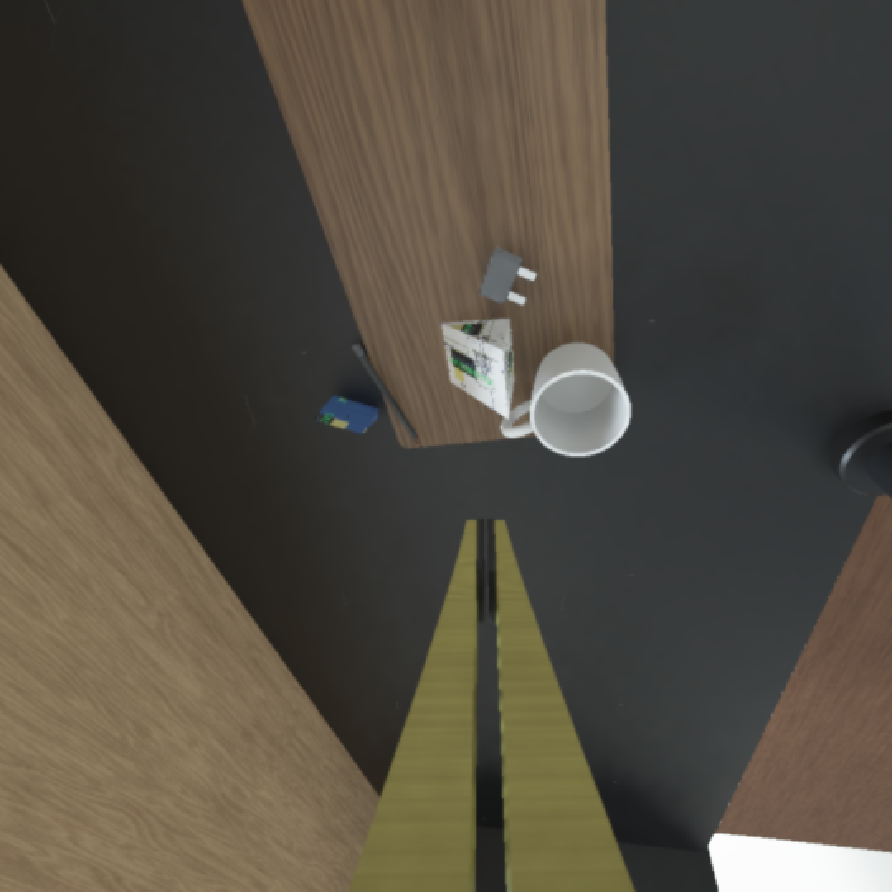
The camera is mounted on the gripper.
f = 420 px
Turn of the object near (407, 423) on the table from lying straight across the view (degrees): 61
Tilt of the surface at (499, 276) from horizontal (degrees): 0
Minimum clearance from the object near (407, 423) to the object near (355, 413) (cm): 2
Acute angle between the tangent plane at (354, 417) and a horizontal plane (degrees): 90
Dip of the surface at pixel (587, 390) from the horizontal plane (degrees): 0
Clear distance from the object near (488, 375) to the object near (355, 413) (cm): 9
